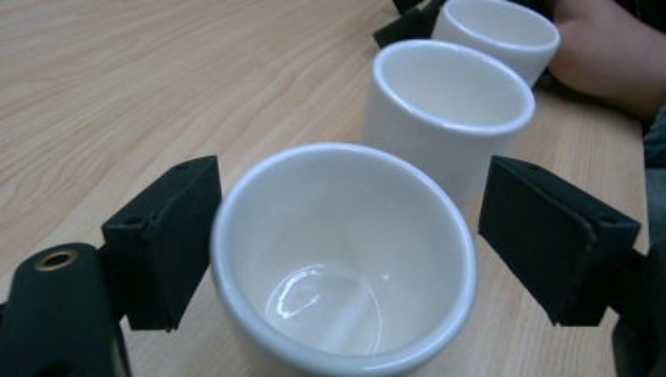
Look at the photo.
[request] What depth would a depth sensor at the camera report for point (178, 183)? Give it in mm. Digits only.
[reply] 82
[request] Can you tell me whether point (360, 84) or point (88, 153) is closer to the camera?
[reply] point (88, 153)
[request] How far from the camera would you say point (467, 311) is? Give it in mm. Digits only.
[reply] 73
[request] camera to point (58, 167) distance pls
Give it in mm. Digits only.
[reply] 171
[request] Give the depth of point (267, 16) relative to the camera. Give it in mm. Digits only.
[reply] 303
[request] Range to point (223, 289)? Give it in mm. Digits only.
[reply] 70
